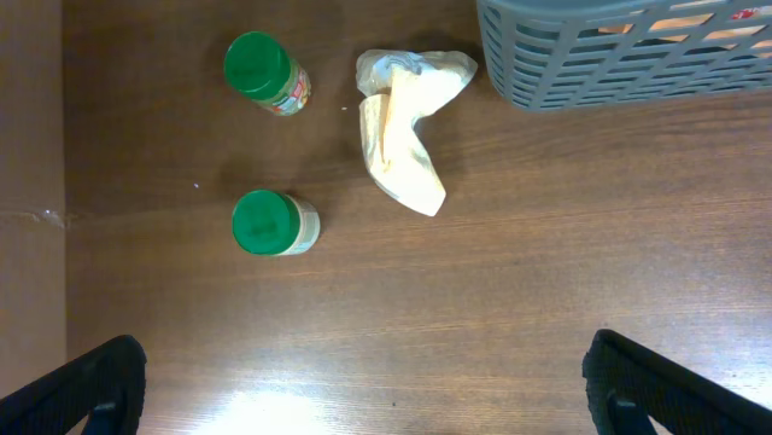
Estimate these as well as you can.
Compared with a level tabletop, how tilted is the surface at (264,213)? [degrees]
1 deg

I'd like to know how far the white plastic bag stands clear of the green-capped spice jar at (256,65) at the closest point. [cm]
5.7 centimeters

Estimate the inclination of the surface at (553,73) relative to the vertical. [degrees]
8 deg

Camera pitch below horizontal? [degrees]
76 deg

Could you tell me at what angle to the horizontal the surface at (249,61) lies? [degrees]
1 deg

